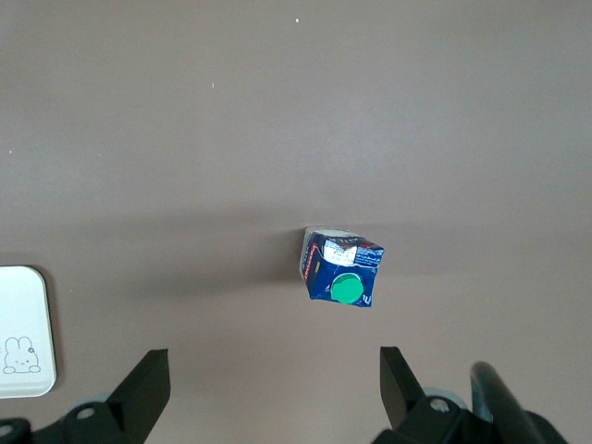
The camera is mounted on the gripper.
How far into the scene is the spot at column 311, row 182, counting from the camera? Answer in a sentence.
Answer:
The spot at column 311, row 182 has a depth from the camera of 56.0 cm.
Estimate depth: the spot at column 542, row 297. Answer in a sentence.
Answer:
The distance from the camera to the spot at column 542, row 297 is 59.2 cm.
What is the Euclidean distance between the spot at column 311, row 182 and the spot at column 187, row 403? Answer in a sentence.
Answer:
As the crow flies, the spot at column 311, row 182 to the spot at column 187, row 403 is 42.9 cm.
